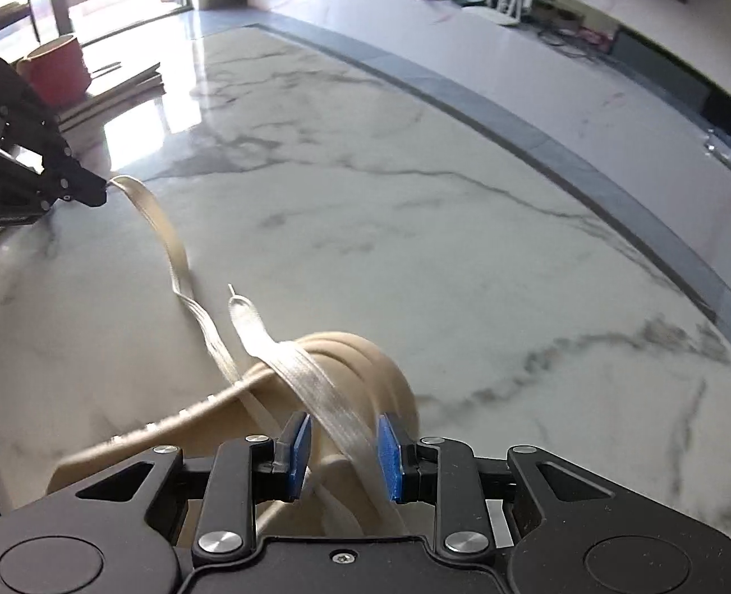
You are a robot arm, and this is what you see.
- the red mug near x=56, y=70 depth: 36.7 centimeters
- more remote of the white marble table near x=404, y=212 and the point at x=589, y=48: the point at x=589, y=48
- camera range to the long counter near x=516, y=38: 115.3 centimeters
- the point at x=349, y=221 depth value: 34.0 centimeters
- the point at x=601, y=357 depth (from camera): 28.5 centimeters
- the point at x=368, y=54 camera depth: 155.8 centimeters
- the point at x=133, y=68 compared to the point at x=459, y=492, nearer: the point at x=459, y=492
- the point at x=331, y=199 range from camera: 35.5 centimeters
